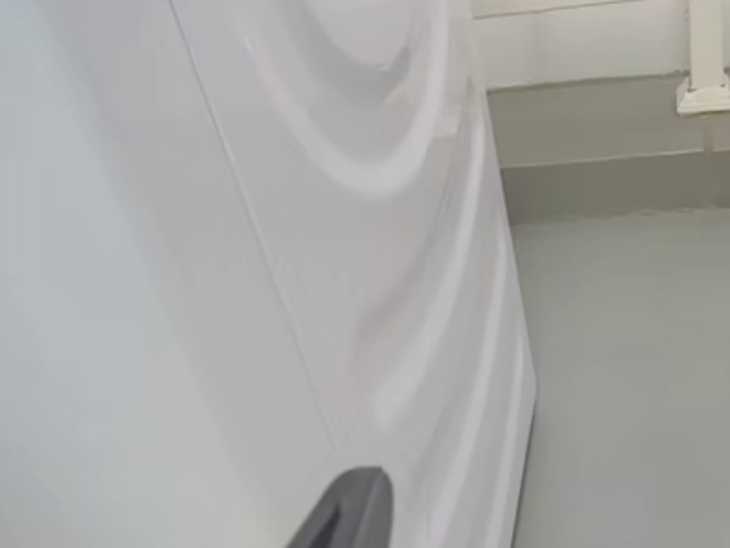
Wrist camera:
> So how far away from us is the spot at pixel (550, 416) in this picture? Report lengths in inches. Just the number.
31.5
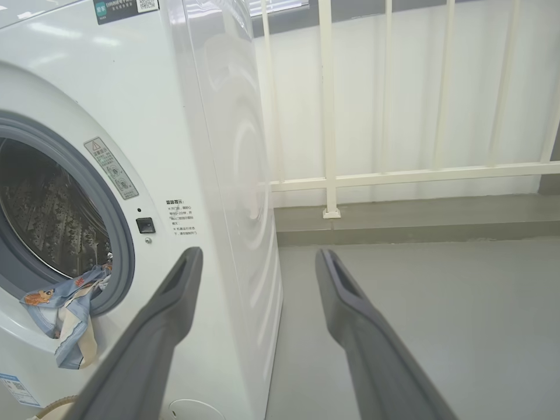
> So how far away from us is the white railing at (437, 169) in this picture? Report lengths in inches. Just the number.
48.1
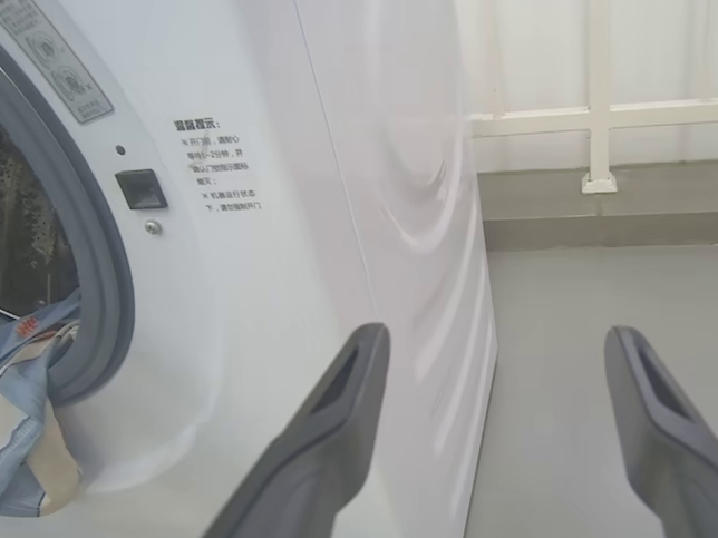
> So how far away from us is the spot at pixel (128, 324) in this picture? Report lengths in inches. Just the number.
15.4
